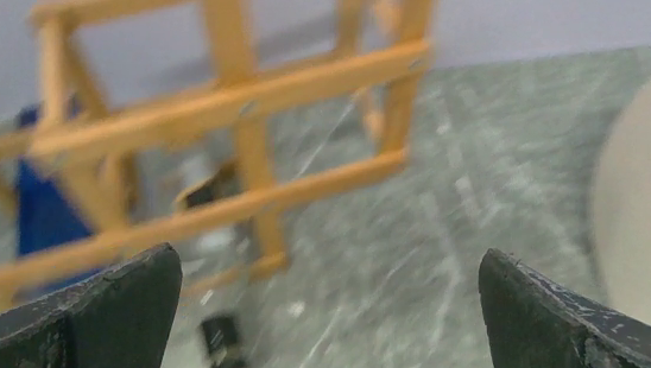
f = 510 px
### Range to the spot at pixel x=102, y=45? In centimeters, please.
55.1 cm

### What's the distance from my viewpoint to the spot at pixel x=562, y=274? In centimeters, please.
45.5 cm

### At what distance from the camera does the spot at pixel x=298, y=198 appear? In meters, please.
0.384 m

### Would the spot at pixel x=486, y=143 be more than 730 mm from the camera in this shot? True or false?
False

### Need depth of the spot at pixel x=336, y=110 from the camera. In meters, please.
0.580 m

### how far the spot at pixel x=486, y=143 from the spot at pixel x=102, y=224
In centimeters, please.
38.2 cm

